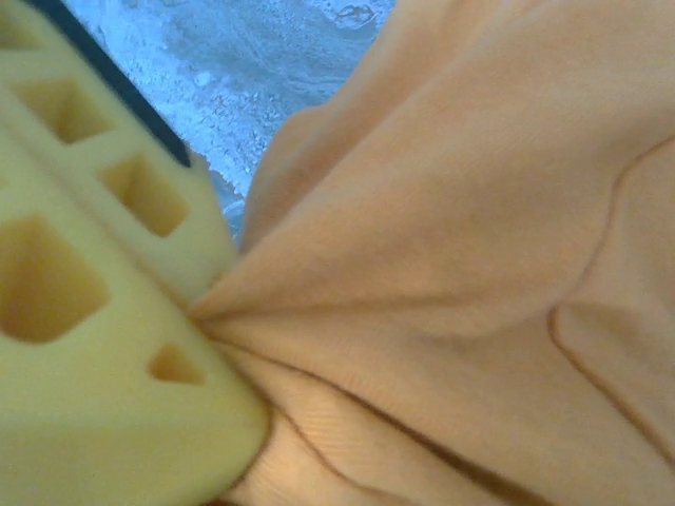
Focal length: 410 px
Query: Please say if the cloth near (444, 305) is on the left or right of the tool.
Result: right
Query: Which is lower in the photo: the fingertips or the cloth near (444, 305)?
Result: the fingertips
